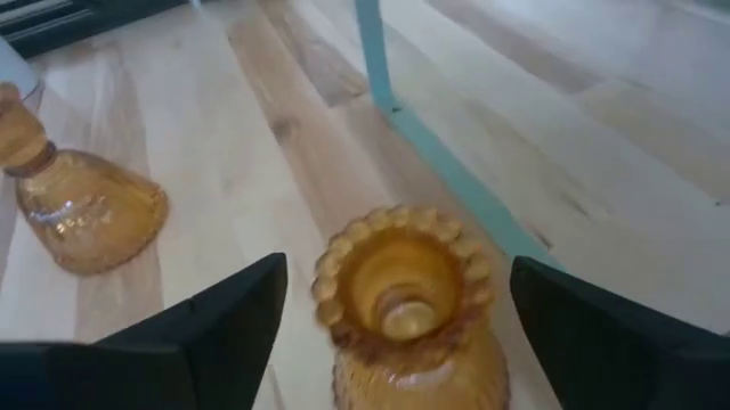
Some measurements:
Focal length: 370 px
> Could you check which is nearer to the camera, the spot at (597, 197) or the spot at (237, 388)?
spot at (237, 388)
> If I'm looking through this camera, how far away is the spot at (300, 30) in metres? Just the number.
0.339
> What's the distance to the spot at (256, 183) from the camera position in metres? Just the number.
0.230
> Say the depth of the spot at (314, 56). Give it in metres. Just the number.
0.308
> How far does the spot at (361, 267) sit from the spot at (237, 388) in metres? Just the number.
0.036
> Is the spot at (229, 375) nearer than 0.05 metres to the camera or not? Write 1 for yes and 0 for no.
0
> Report the depth value at the spot at (361, 267). Give it in metres. Just the number.
0.085
